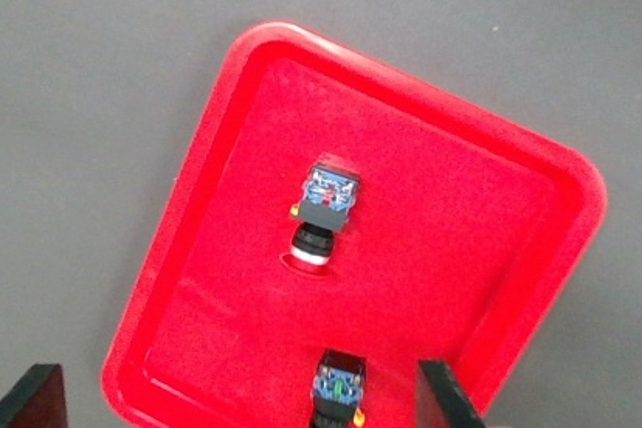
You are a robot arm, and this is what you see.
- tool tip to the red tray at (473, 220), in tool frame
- right 0.145 meters; up 0.007 meters; forward 0.258 meters
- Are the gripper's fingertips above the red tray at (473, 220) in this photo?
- no
